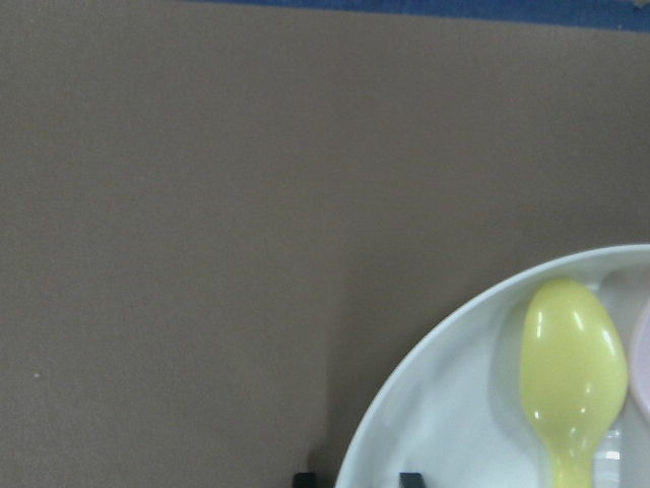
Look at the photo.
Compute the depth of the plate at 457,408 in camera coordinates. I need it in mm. 155 mm
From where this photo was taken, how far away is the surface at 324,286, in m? 0.156 m
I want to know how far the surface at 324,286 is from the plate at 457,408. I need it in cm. 5.9 cm
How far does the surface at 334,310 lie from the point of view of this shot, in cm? 15.7 cm
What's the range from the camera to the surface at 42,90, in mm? 150 mm
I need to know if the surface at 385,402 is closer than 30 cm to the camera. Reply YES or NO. YES
